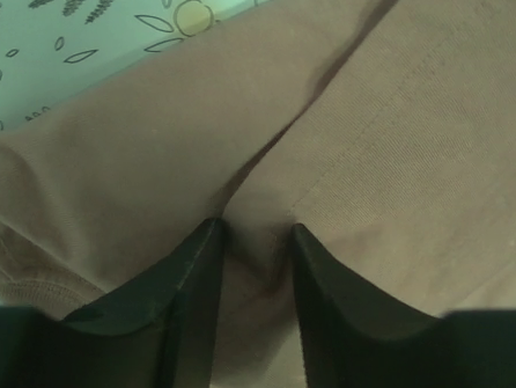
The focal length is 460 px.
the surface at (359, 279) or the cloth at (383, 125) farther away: The cloth at (383, 125).
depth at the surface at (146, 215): 13 cm.
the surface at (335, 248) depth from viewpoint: 15 cm.
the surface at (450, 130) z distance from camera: 14 cm.
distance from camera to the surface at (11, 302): 14 cm.
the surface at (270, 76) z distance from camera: 13 cm.
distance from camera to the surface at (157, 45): 13 cm.
